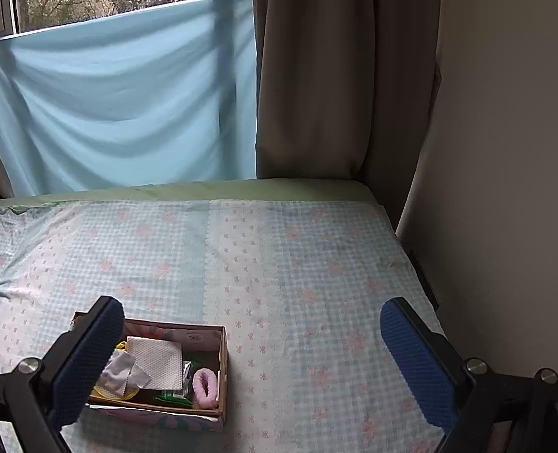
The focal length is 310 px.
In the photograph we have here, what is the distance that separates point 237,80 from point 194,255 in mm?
660

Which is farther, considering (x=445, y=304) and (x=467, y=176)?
(x=445, y=304)

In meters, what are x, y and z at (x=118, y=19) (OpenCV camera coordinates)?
(-0.550, -0.735, 0.786)

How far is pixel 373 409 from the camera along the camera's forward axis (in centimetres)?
49.3

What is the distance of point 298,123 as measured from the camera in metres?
0.93

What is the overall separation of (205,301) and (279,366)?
0.23 meters

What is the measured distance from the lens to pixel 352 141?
0.95 metres

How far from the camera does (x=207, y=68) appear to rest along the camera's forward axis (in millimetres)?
972

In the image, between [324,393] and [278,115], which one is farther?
[278,115]

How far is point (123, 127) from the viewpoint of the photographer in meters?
1.06

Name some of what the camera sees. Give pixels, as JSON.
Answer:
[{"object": "wall", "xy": [523, 123]}]

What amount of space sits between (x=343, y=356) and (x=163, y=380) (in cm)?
35.9

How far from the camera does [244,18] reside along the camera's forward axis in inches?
34.41

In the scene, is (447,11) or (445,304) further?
(445,304)

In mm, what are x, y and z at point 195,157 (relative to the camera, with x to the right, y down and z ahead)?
(-341, -282, 1203)

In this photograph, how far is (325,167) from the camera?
1.03 meters

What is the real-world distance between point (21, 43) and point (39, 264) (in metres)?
0.90

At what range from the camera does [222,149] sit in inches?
47.25
